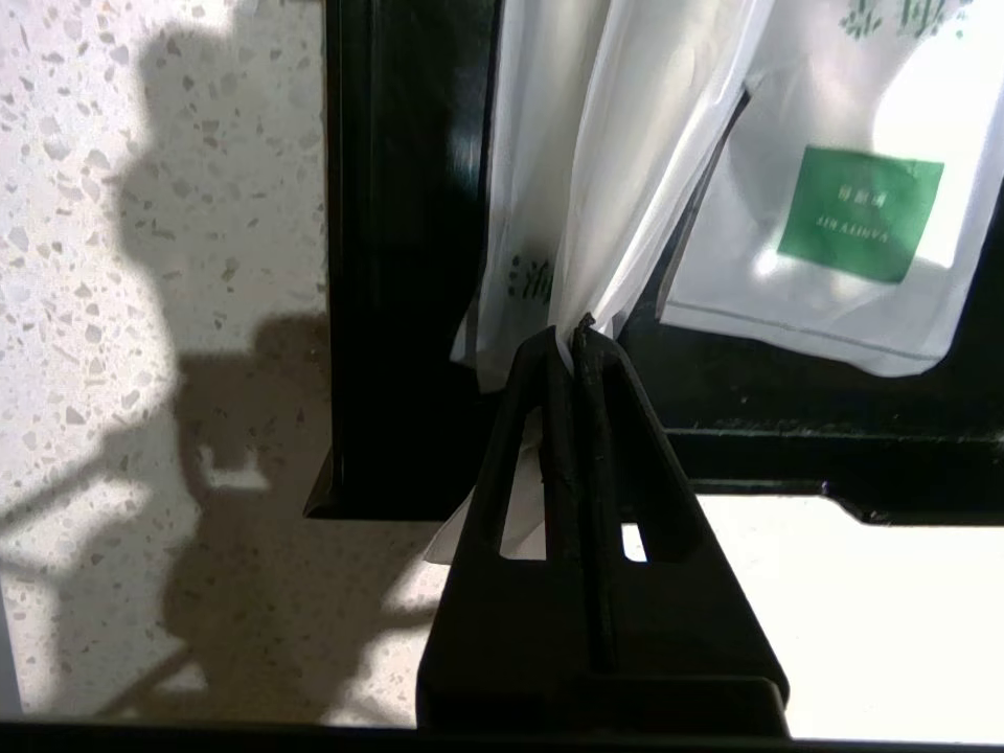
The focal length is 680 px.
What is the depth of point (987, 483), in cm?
18.2
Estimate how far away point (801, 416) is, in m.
0.20
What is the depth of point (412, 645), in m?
0.22
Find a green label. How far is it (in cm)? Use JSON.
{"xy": [846, 242], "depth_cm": 15.8}
